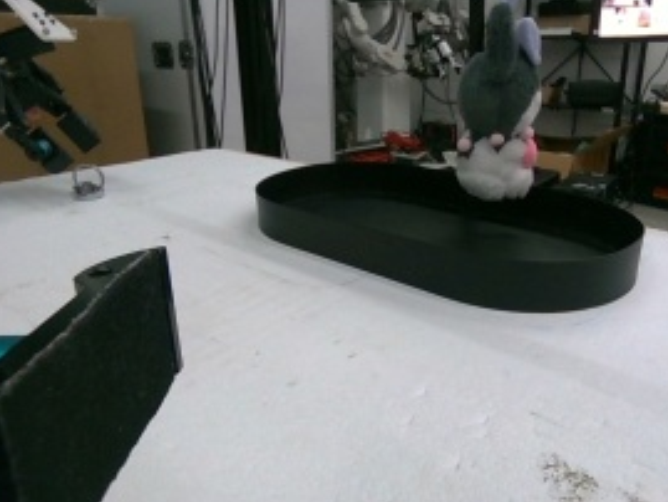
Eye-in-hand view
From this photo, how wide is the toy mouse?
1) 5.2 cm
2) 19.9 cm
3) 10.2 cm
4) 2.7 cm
1

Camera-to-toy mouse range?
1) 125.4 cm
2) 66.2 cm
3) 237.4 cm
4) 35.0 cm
4

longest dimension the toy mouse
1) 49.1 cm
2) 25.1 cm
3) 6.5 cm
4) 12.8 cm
4

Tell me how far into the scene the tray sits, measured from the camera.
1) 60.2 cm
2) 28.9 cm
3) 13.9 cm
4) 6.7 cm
2

